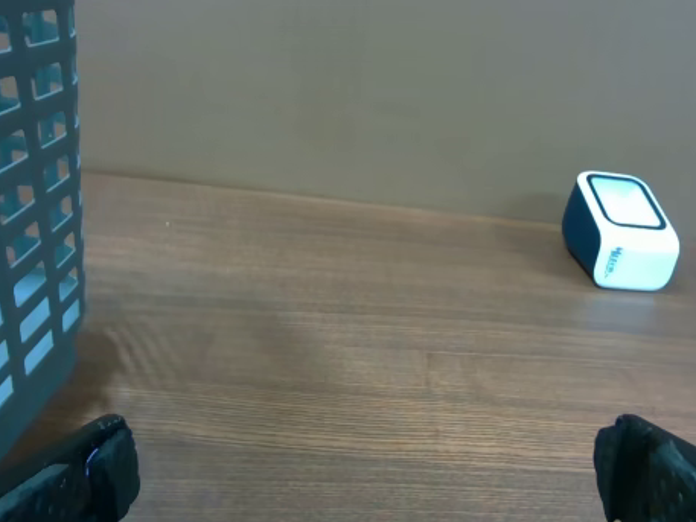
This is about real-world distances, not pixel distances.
**Question:** What is the distance between pixel (393, 143) and pixel (582, 250), measured point to point?
**Answer:** Close to 247 mm.

**Question:** What's the depth to pixel (588, 399)?
**Answer:** Somewhere near 359 mm.

**Question:** How far apart are pixel (588, 399) and pixel (670, 200) in real space, point to point?
**Answer:** ~401 mm

